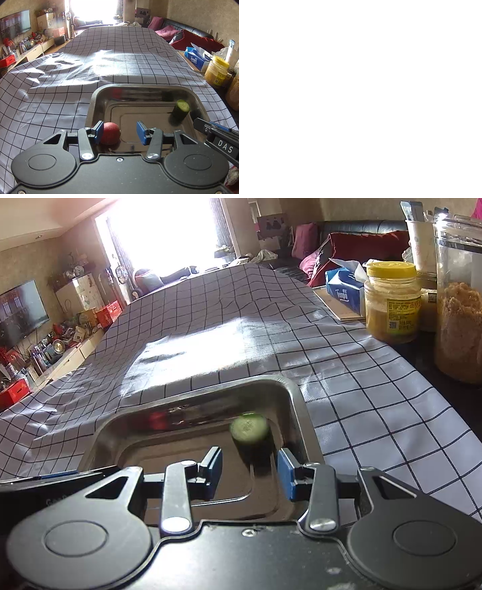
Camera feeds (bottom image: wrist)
Find out if the spot at pixel (148, 268) is farther than 800 centimetres from the camera
nope
The spot at pixel (166, 418) is how far from the camera in cm? A rough figure will do. Write numbers in words.
twenty-eight centimetres
How much farther away does the spot at pixel (142, 260) sit than the yellow-lidded jar at (392, 303) in cm? A rough figure will do. Write numbers in words.
three hundred forty-five centimetres
does the spot at pixel (204, 418) sit closer to the lens than the spot at pixel (157, 255) does
yep
How far from the camera would you say the spot at pixel (94, 342) is in cm? A rough figure will do. Write numbers in words.
three hundred fourteen centimetres
what is distance of the spot at pixel (424, 266) to the camera
(Unit: cm) A rough figure will do. Write numbers in words.
twenty-five centimetres
